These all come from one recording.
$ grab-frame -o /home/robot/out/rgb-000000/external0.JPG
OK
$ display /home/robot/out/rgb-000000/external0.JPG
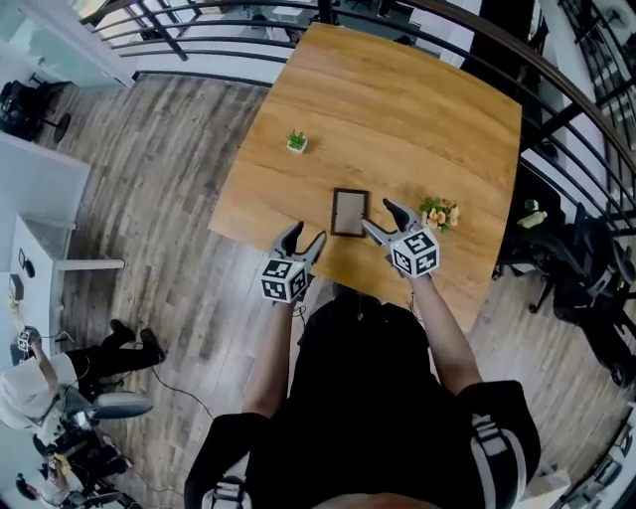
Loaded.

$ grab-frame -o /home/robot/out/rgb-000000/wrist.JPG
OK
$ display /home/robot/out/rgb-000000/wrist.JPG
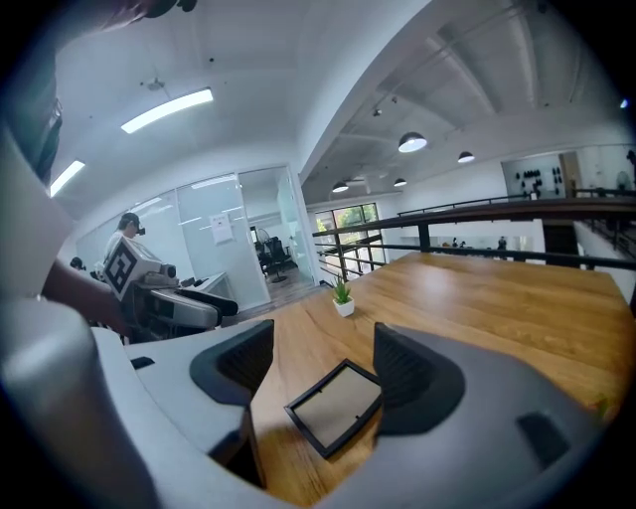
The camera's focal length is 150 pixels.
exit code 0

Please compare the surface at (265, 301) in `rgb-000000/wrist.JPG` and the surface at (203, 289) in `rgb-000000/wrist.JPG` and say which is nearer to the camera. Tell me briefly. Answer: The surface at (203, 289) in `rgb-000000/wrist.JPG`, it seems.
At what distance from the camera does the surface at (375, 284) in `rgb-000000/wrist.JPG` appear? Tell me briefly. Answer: About 0.58 m from the camera.
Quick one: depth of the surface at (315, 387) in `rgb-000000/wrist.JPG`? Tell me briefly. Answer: Roughly 0.21 m from the viewpoint.
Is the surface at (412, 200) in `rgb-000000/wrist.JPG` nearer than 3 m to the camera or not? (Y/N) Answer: N.
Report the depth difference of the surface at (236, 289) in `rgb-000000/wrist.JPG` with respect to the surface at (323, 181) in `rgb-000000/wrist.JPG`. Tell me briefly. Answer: Close to -2.68 m.
